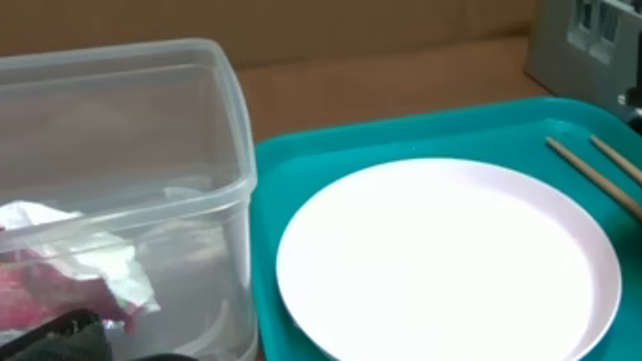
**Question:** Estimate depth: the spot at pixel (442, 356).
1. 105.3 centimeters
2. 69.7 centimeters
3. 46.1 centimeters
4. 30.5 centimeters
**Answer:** 4. 30.5 centimeters

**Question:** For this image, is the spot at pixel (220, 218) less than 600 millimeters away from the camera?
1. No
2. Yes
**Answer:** 2. Yes

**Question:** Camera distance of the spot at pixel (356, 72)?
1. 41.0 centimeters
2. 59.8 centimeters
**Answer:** 2. 59.8 centimeters

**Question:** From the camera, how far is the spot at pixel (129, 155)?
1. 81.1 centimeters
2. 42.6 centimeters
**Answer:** 2. 42.6 centimeters

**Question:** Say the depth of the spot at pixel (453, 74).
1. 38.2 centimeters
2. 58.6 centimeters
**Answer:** 2. 58.6 centimeters

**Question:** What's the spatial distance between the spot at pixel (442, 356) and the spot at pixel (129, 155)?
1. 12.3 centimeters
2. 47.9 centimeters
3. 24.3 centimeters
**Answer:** 3. 24.3 centimeters

